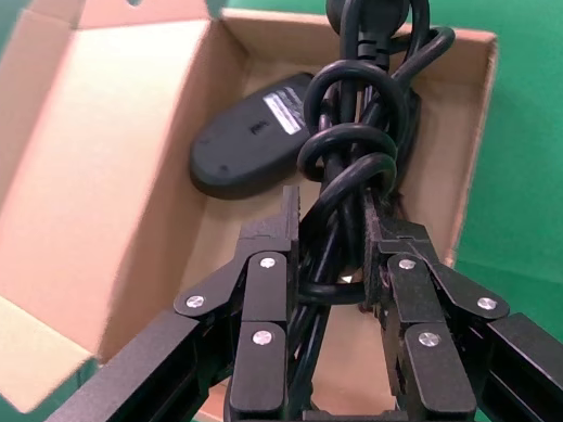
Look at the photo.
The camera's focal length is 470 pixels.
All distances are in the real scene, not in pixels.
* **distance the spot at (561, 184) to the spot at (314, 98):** 7.0 in
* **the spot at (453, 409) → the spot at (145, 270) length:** 9.8 in
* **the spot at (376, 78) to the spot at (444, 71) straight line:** 5.8 in
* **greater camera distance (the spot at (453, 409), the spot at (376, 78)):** The spot at (376, 78)
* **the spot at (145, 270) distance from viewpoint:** 11.8 in
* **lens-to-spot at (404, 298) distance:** 4.2 in
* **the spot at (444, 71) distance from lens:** 10.9 in
